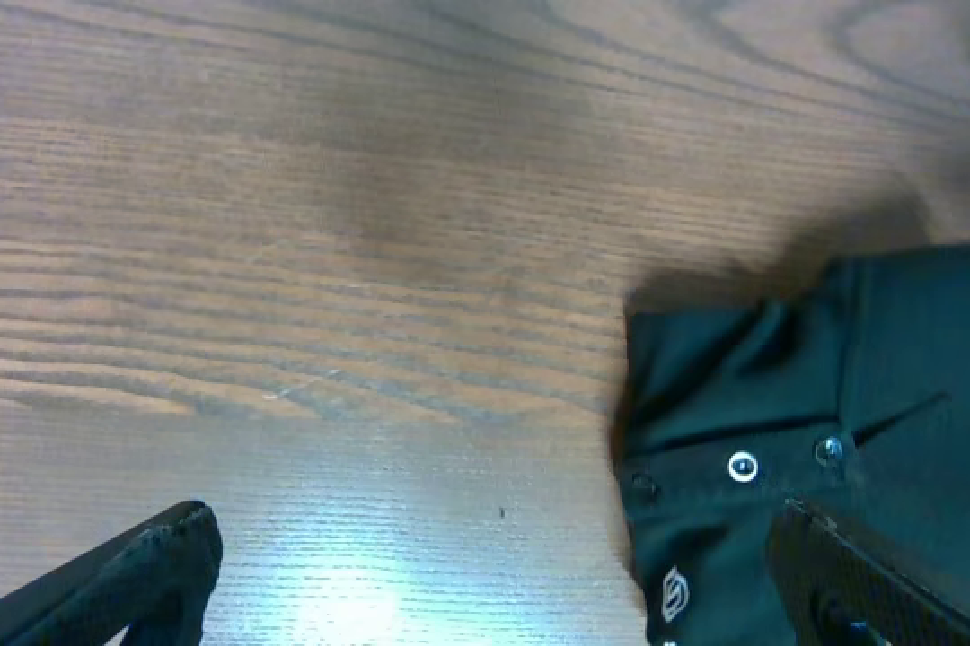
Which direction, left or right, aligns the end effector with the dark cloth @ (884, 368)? right
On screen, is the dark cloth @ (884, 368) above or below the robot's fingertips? above
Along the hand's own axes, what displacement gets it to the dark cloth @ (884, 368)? right: 0.194m; down: 0.076m; forward: 0.180m
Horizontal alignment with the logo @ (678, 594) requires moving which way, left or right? right
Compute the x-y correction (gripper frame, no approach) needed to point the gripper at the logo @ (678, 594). right: 0.087m; down: 0.166m
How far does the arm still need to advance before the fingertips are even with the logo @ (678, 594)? 0.121m
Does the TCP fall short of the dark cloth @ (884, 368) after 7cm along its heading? yes
